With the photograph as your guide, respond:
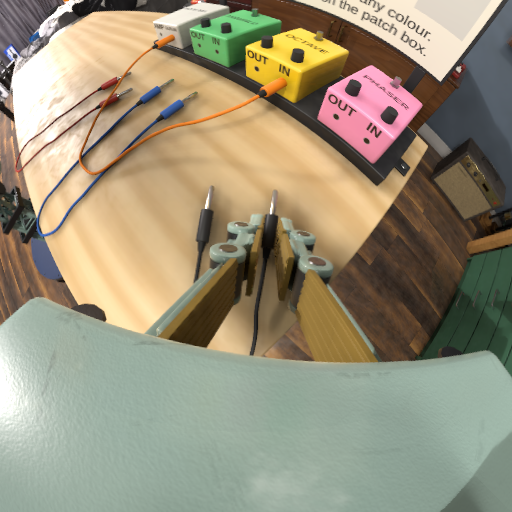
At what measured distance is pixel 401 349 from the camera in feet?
3.20

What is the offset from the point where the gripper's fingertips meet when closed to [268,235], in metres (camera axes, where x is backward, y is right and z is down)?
(-0.016, 0.000, -0.005)

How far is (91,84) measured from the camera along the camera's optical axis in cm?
28.2

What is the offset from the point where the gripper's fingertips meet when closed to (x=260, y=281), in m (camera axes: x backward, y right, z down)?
(-0.015, -0.008, 0.039)

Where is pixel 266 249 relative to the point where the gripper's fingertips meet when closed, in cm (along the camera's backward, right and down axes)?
(-1.7, -0.2, 0.8)

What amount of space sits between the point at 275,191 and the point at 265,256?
2.74 inches

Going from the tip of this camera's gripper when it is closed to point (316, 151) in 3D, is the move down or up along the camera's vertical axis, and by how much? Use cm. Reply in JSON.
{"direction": "up", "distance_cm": 11.6}

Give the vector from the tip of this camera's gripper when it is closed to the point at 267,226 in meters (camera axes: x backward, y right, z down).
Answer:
(-0.018, -0.001, -0.014)

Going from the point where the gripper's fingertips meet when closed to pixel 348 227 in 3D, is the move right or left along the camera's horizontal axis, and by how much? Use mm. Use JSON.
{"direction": "right", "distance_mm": 93}

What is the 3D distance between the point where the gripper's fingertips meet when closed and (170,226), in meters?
0.11

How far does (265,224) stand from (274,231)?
0.037ft

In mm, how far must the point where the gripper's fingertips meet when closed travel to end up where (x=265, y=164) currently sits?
105

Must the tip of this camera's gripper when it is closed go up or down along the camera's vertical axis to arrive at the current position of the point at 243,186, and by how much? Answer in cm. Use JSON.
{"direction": "up", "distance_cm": 6.3}

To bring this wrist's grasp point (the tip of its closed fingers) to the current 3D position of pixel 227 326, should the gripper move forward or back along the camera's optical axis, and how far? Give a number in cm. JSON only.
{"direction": "forward", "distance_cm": 2.0}

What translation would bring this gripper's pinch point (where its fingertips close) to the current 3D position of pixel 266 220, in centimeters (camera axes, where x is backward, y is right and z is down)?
(-2.1, -0.2, -2.1)

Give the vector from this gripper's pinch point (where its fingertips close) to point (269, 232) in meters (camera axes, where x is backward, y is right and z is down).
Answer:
(-0.017, 0.001, -0.008)

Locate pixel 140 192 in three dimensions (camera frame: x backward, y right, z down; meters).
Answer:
(-0.241, -0.140, -0.077)

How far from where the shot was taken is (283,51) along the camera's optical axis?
0.632ft

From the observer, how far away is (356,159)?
9.41 inches
